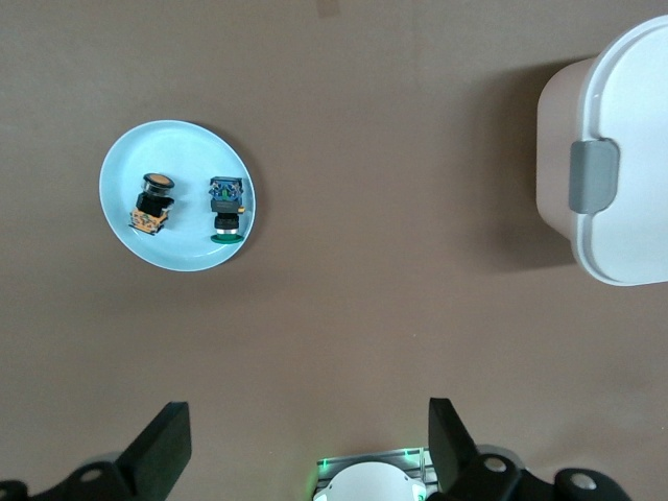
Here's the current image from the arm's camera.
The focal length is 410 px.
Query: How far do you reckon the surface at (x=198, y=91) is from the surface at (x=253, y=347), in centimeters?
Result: 34.1 centimeters
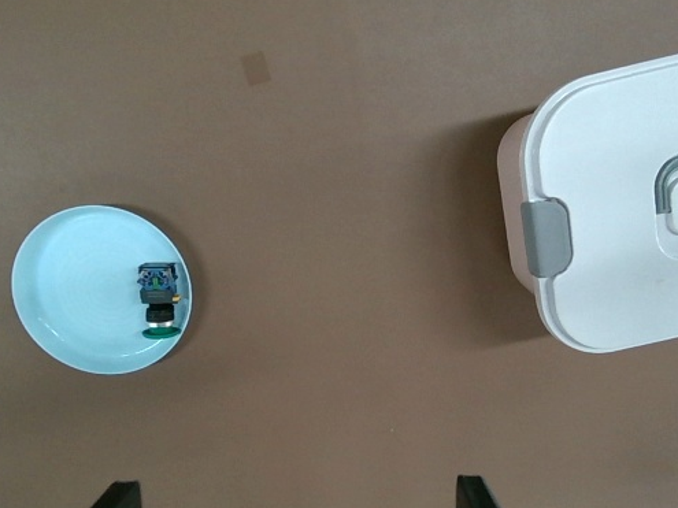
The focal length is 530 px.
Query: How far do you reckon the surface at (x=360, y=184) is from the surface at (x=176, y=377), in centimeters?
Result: 29.9 centimeters
